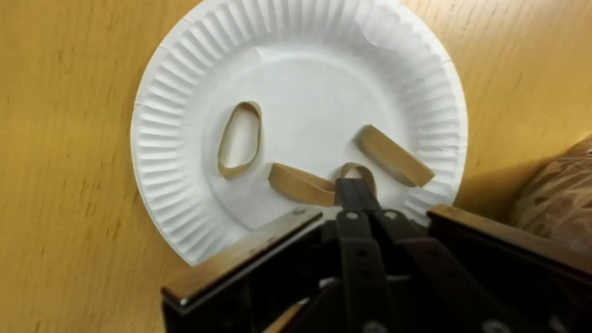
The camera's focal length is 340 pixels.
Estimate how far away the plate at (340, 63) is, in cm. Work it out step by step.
True size ≈ 21.9 cm
Edges: (131, 144), (461, 87)
Size in pixels = √((461 - 131)² + (144 - 87)²) = 335 px
Depth = focal length · true size / size in pixels = 340 · 21.9 / 335 = 22.2 cm
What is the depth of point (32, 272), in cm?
25.9
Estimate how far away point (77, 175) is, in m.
0.241
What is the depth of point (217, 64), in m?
0.221
